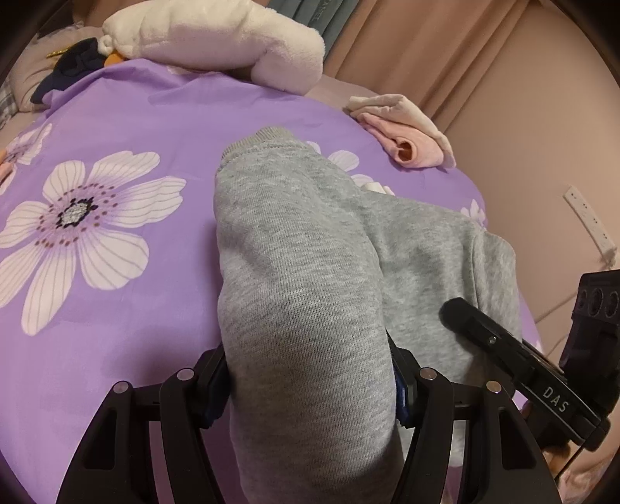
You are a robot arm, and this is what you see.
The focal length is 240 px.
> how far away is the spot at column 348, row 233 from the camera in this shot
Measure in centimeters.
Around 10.9 cm.
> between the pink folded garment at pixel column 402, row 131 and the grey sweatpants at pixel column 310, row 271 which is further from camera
The more distant is the pink folded garment.
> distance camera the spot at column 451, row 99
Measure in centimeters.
101.7 cm from the camera.
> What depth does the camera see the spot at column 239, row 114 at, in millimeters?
About 350 mm.
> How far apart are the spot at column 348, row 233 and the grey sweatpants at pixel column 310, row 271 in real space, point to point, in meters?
~0.036 m
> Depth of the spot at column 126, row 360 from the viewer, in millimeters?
Its depth is about 116 mm.
